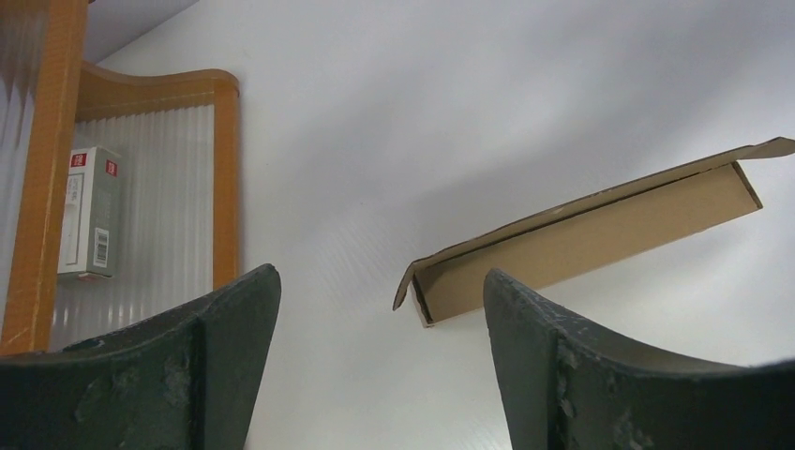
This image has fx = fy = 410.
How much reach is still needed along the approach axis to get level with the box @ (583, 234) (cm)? About 5.7 centimeters
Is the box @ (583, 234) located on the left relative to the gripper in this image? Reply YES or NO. NO
